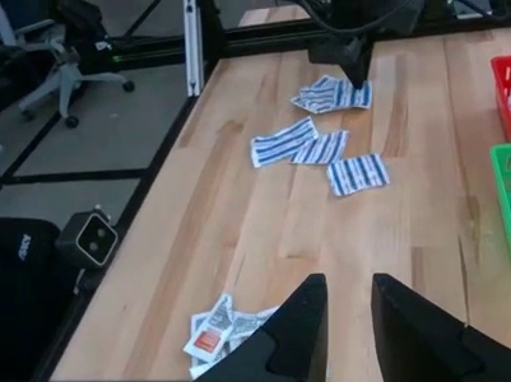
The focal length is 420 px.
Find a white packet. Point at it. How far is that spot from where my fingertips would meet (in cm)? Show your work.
Where the fingertips would meet: at (359, 297), depth ~ 10.9 cm
White packet: at (209, 338), depth ~ 36.1 cm
Ahead = object depth - fingertip depth = 36.1 - 10.9 = 25.2 cm
Right of the fingertips ~ -10.5 cm
Down from the fingertips ~ 7.9 cm
Distance = sqrt(ahead**2 + right**2 + down**2) = sqrt(25.2**2 + (-10.5)**2 + 7.9**2) = 28.4 cm
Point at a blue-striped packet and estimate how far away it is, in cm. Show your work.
Pixel: (356, 175)
Edges: (330, 181), (384, 167)
Size in pixels = sqrt((384 - 330)**2 + (181 - 167)**2) = 56 px
Actual size ~ 6.3 cm
Distance = focal length * actual size / size in pixels = 420 * 6.3 / 56 = 47.2 cm
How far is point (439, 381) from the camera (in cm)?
6.5
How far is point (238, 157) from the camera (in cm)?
52.7
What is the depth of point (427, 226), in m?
0.41
